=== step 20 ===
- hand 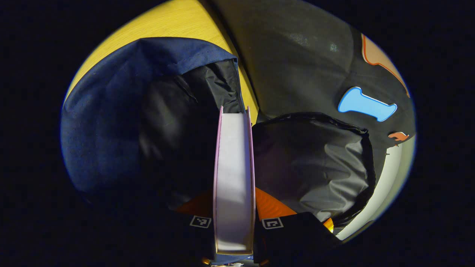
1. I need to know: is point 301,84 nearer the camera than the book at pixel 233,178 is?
No
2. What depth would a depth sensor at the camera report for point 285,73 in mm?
Approximately 297 mm
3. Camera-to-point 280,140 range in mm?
Approximately 170 mm
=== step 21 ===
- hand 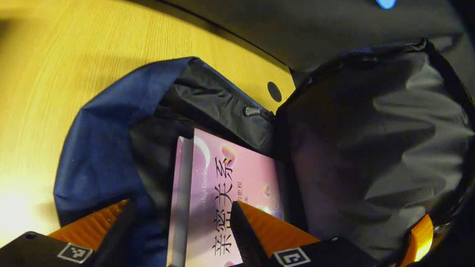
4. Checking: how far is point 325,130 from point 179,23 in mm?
Approximately 303 mm
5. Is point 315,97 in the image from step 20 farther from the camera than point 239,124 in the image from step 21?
Yes
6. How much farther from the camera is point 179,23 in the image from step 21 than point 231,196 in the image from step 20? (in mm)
208 mm
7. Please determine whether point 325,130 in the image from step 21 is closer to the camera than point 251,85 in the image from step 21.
Yes
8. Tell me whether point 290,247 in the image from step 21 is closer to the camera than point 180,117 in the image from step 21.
Yes
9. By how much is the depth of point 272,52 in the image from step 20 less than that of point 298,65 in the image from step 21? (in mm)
323 mm
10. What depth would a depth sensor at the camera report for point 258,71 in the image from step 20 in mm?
Approximately 339 mm
